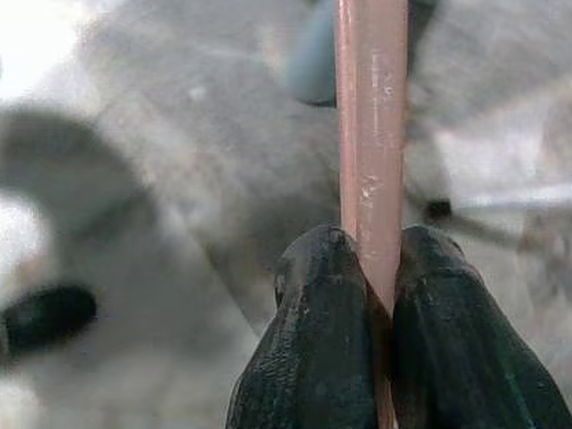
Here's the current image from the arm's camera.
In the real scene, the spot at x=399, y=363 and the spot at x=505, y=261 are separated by 80.5 centimeters, point to point.
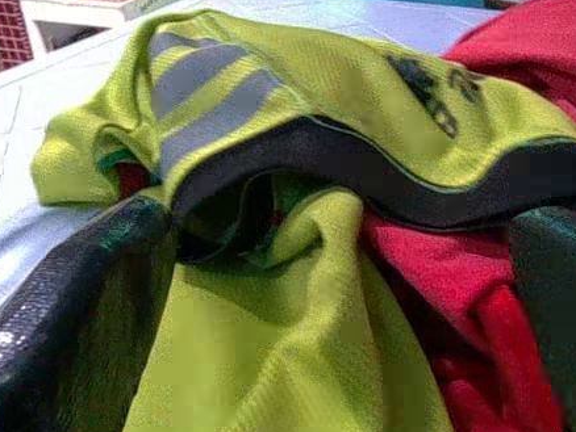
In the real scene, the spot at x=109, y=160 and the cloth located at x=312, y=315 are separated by 12.3 centimeters, point to point.
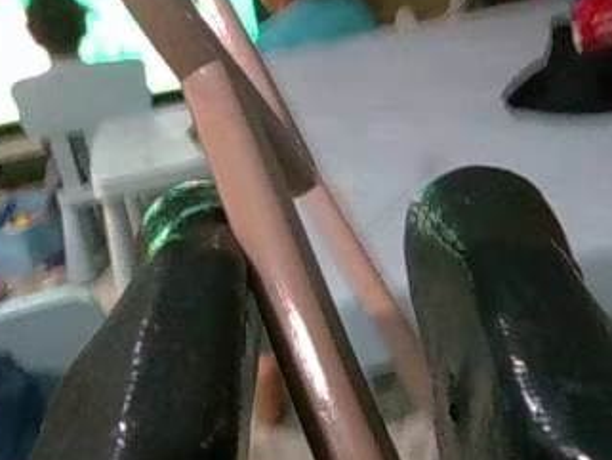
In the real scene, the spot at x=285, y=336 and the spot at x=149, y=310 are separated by 1.7 centimeters, point to point.
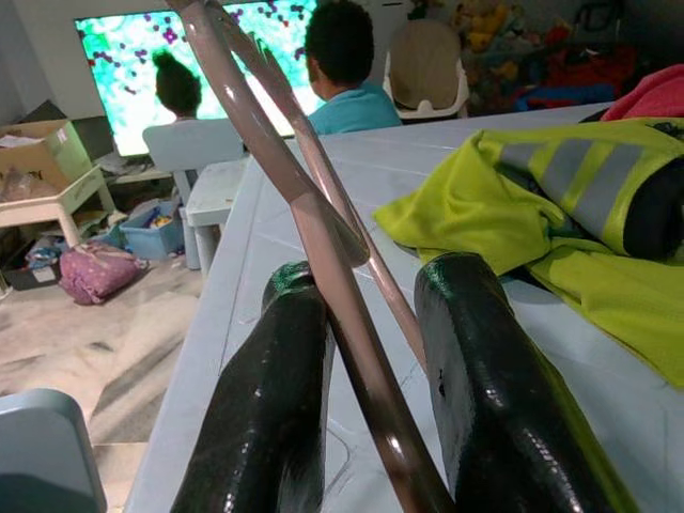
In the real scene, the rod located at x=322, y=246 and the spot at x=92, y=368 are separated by 158.7 centimeters, point to point.
